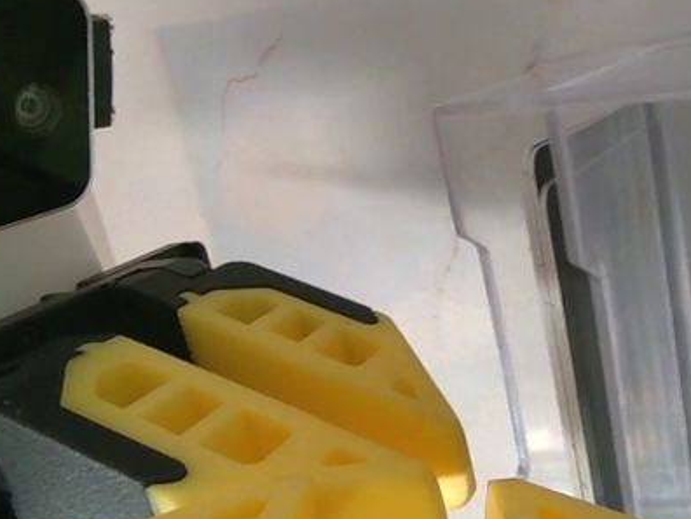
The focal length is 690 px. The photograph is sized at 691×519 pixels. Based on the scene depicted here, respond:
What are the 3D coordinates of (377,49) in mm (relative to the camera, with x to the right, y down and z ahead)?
(10, -62, 204)

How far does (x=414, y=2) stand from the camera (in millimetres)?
183

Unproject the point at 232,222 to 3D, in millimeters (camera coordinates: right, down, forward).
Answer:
(-58, -19, 364)

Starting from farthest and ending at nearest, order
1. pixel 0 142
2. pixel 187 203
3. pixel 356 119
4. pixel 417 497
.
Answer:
1. pixel 187 203
2. pixel 356 119
3. pixel 0 142
4. pixel 417 497

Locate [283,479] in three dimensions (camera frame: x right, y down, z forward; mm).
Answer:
(-8, 28, 87)

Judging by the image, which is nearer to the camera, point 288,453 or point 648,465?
point 288,453

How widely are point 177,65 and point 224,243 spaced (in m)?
0.098

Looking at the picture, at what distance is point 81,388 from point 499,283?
0.118 metres

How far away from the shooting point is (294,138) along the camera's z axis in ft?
0.886

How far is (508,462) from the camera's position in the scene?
21.4 centimetres

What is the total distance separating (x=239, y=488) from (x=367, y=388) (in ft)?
0.115

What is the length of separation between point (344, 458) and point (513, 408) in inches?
4.54

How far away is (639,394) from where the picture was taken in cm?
14.8

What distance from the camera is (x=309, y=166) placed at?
0.268 metres

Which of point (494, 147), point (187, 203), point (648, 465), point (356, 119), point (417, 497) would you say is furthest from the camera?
point (187, 203)

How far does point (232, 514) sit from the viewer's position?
80 millimetres

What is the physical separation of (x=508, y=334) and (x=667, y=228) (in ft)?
0.219

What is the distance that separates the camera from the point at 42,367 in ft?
0.370

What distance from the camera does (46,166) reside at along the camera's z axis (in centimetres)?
13.4

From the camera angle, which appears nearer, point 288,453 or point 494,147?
point 288,453

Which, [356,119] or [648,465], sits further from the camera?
[356,119]

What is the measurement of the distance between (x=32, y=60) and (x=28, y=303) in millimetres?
54

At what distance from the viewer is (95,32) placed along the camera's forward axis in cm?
13.7
